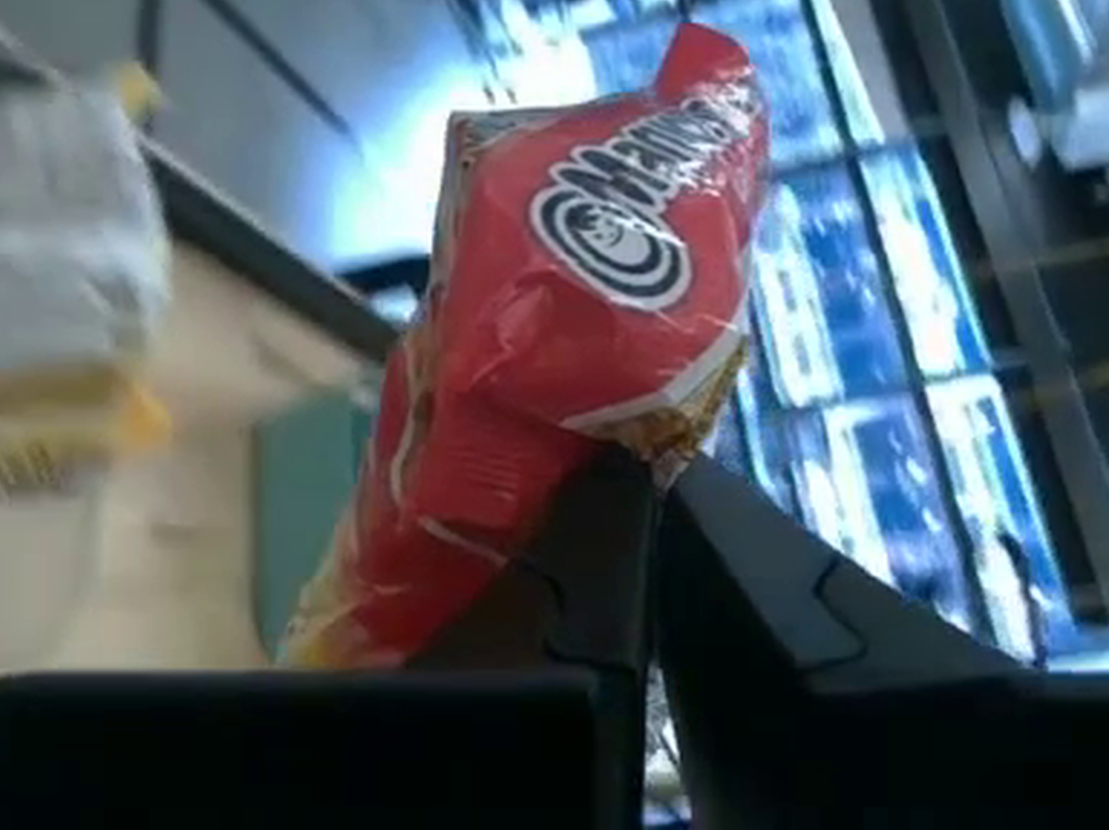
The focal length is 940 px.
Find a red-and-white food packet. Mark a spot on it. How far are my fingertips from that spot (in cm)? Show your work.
Where the fingertips would meet: pixel (657, 483), depth ≈ 11.0 cm
Red-and-white food packet: pixel (568, 353), depth ≈ 9.5 cm
Forward = object depth − fingertip depth = 9.5 − 11.0 = -1.5 cm
Right of the fingertips ≈ -1.0 cm
Down from the fingertips ≈ -1.6 cm
Total distance = √(forward² + right² + down²) = √((-1.5)² + (-1.0)² + (-1.6)²) = 2.4 cm
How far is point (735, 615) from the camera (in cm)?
7.0
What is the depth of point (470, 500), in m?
0.097
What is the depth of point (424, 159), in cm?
335.7
